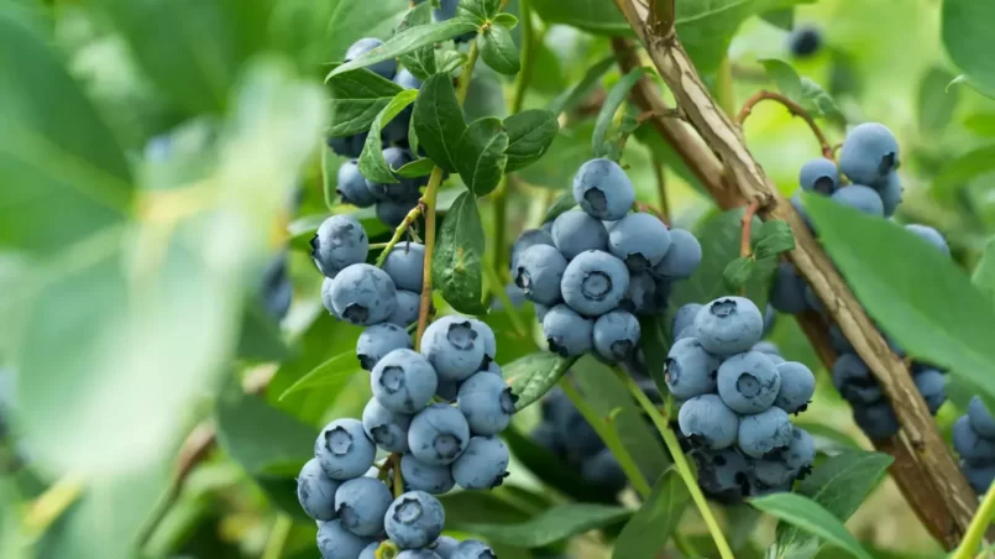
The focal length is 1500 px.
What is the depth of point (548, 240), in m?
0.378
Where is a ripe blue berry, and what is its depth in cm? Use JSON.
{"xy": [639, 241], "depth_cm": 36.3}
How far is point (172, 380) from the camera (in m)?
0.244
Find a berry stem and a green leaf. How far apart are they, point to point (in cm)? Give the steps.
Berry stem: at (794, 113), depth ≈ 40.7 cm
Green leaf: at (550, 524), depth ≈ 41.7 cm
Difference in the image plane ≈ 13.1 cm
Depth difference = 41.7 - 40.7 = 1.0 cm
Distance = sqrt(difference in the image plane^2 + depth difference^2) = sqrt(13.1^2 + 1.0^2) = 13.1 cm
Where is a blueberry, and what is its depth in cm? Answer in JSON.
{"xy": [729, 325], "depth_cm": 35.3}
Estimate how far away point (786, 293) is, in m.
0.406
